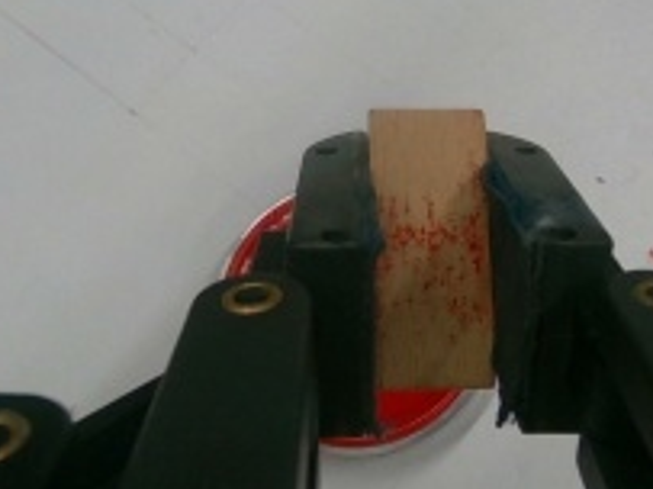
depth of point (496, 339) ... 9.7 centimeters
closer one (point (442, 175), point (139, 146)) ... Point (442, 175)
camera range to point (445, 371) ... 9.9 centimeters
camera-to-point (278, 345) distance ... 7.1 centimeters
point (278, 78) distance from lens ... 23.2 centimeters
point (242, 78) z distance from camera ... 23.4 centimeters
